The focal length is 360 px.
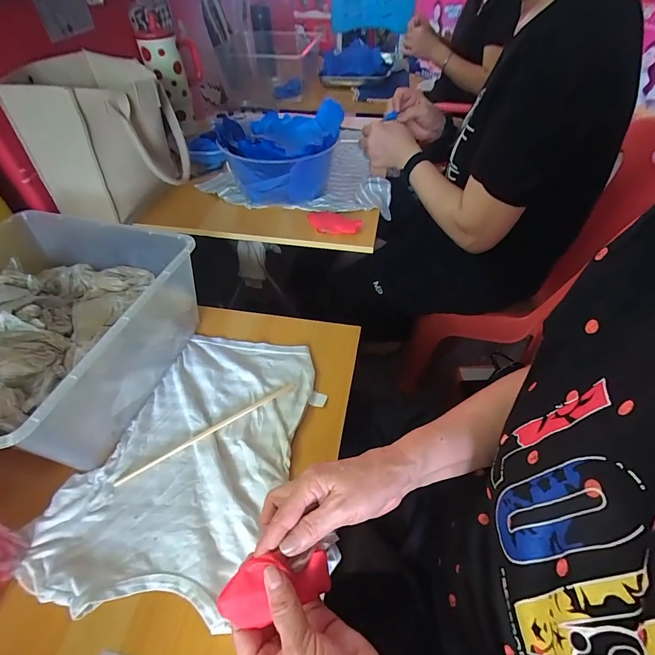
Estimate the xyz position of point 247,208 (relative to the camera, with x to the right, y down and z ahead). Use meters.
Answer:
(-0.157, -0.232, 0.708)

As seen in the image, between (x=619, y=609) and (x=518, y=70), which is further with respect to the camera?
(x=518, y=70)

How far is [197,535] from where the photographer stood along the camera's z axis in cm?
36.5

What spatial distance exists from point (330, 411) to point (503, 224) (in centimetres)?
42.3

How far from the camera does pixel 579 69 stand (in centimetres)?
47.2

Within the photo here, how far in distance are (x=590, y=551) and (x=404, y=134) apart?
27.93 inches

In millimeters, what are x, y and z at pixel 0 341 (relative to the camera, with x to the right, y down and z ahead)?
(-392, 17, 434)

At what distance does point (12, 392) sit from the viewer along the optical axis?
41.0 centimetres

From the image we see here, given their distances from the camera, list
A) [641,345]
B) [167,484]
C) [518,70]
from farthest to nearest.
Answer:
[518,70], [167,484], [641,345]

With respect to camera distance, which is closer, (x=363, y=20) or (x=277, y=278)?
(x=277, y=278)

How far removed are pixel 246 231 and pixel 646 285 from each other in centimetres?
57.3

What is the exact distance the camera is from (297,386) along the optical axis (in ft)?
1.579

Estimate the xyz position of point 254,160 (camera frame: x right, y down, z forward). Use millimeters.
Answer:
(-124, -282, 614)

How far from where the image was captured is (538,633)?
8.41 inches

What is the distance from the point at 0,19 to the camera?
0.652 metres

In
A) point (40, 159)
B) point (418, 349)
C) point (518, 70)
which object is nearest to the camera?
point (518, 70)

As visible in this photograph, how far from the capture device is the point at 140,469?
1.357 feet

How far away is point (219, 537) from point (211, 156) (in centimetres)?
75.2

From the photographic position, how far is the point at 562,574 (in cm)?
20.7

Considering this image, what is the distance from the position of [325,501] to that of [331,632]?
92 mm

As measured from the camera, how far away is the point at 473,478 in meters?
0.360

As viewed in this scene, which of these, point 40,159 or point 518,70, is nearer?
point 518,70

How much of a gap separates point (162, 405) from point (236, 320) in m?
0.168
